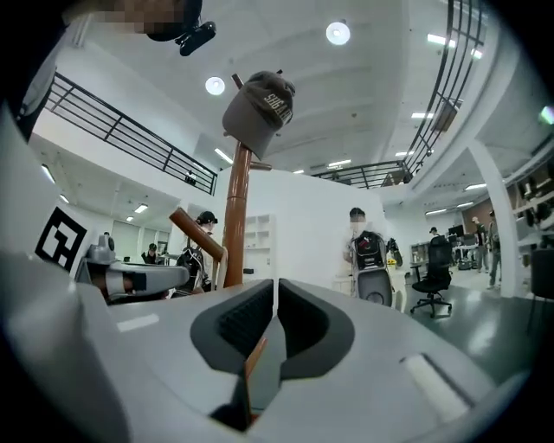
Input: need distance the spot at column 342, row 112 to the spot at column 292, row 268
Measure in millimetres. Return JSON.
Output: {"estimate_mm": 4804}
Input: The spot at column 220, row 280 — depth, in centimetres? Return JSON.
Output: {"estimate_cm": 15.6}
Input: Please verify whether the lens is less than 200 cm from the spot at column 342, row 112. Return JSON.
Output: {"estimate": false}
